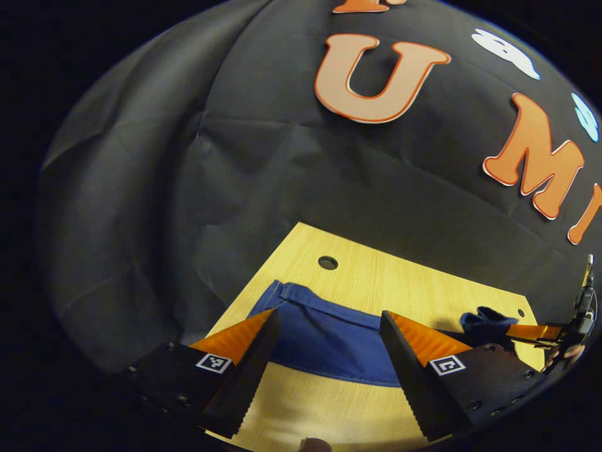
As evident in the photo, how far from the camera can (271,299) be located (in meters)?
0.400

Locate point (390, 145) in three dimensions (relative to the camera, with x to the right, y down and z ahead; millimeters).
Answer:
(203, -219, 404)

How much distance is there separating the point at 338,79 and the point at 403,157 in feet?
0.890

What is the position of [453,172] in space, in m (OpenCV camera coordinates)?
(0.360, -0.153, 0.366)

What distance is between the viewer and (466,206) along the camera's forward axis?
0.400 metres

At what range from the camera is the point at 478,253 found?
1.522 ft

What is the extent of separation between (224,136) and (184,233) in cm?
40.3

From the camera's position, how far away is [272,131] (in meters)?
0.485

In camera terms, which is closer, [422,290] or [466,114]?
[466,114]

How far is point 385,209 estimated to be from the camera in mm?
523

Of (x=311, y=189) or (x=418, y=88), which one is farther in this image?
(x=311, y=189)

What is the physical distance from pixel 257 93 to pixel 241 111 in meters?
0.068

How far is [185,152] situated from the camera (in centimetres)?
47.4

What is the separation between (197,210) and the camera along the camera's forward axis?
631 mm

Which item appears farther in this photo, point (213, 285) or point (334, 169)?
point (213, 285)

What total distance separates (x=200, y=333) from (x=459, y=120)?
1.535 metres

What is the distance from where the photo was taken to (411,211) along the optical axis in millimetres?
490

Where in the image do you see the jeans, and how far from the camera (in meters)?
(332, 339), 0.336 meters
